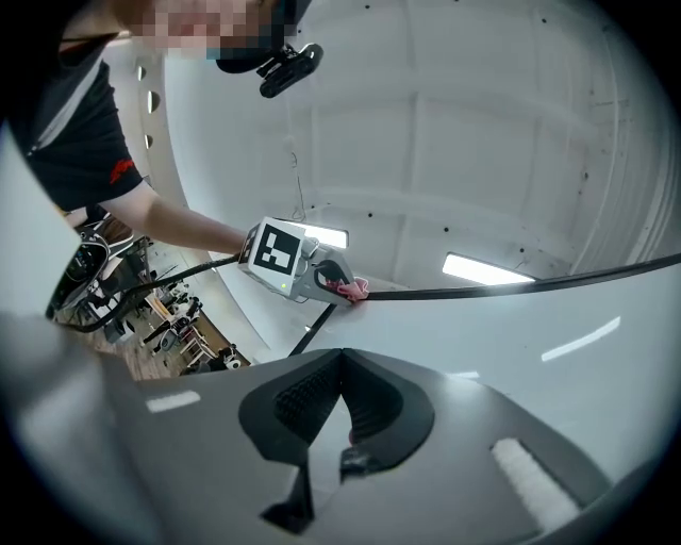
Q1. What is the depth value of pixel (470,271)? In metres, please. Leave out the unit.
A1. 1.143

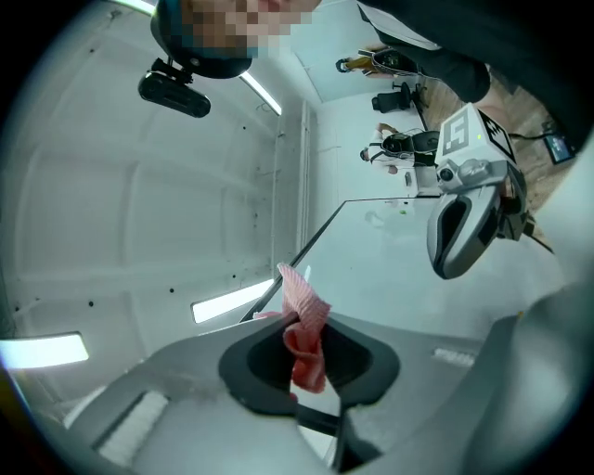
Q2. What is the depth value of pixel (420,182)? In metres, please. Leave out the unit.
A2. 1.650

